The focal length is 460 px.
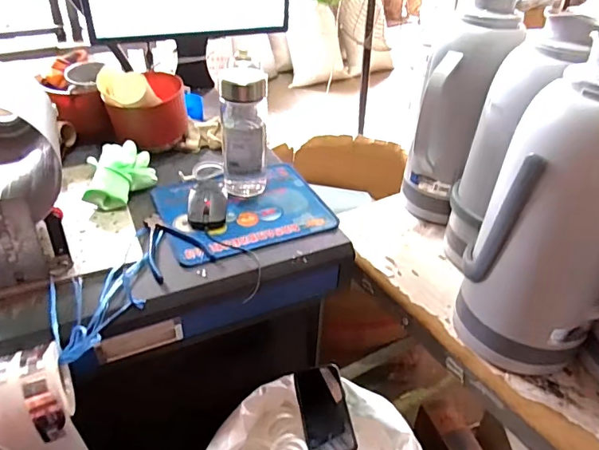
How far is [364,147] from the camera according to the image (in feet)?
5.01

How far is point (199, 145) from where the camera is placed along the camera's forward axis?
90.6cm

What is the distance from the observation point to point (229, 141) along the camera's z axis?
738 mm

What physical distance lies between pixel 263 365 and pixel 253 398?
6.79 inches

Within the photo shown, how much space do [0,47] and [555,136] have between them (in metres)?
1.95

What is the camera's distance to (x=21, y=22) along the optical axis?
179.4 centimetres

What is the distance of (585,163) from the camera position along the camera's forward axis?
446 mm

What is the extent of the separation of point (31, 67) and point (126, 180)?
342 millimetres

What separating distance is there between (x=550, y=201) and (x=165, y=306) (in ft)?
1.54

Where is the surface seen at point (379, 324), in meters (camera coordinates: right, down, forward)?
(0.218, 0.270, 1.248)

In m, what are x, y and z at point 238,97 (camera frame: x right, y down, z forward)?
(-0.091, -0.191, 0.687)

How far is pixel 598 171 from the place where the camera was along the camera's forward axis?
1.469 ft

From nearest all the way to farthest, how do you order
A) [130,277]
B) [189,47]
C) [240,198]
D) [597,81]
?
[597,81]
[130,277]
[240,198]
[189,47]

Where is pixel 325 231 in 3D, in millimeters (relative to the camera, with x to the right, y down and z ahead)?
(40, 11, 713)

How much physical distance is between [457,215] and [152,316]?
500mm

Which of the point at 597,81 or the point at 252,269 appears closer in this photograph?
the point at 597,81

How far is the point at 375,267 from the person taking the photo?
754 millimetres

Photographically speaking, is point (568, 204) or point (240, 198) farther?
point (240, 198)

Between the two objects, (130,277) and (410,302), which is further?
(410,302)

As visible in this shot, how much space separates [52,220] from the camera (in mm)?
565

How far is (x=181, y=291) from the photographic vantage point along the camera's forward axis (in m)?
0.60

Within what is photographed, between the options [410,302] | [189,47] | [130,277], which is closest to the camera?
[130,277]

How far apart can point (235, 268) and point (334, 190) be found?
0.97 metres
